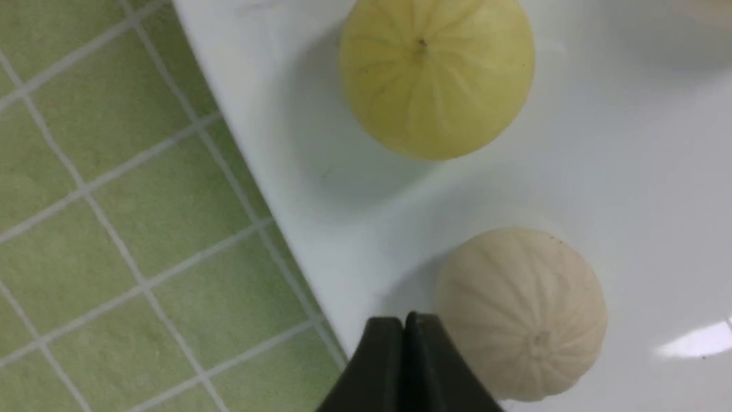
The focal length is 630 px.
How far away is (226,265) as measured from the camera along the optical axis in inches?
8.88

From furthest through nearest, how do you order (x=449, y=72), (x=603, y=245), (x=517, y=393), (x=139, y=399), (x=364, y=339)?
(x=139, y=399)
(x=603, y=245)
(x=517, y=393)
(x=449, y=72)
(x=364, y=339)

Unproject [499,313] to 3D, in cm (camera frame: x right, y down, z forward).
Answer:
(3.8, 3.0, 17.9)

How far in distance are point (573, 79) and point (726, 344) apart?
10.3cm

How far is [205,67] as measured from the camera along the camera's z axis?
7.67 inches

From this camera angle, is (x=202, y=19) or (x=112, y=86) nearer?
(x=202, y=19)

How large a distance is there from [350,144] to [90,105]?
0.092m

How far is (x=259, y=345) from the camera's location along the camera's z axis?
0.754ft

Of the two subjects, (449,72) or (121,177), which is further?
(121,177)

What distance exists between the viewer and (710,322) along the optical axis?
8.29 inches

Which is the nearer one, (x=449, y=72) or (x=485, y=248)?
(x=449, y=72)

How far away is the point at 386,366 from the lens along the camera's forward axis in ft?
0.309

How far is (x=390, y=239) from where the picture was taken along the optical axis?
0.701 ft

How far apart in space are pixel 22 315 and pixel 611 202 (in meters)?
0.214

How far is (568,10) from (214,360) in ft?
0.560

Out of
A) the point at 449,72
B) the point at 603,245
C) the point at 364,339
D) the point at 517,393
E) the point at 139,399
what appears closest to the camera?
the point at 364,339

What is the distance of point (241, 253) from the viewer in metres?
0.224

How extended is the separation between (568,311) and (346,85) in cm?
9.0

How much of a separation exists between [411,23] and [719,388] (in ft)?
0.532

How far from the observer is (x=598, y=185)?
20.6cm

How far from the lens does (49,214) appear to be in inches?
8.99

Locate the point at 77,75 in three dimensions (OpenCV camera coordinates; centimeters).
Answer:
(-9.9, -4.5, 21.8)

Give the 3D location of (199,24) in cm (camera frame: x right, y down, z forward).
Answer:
(-5.1, -5.5, 19.2)
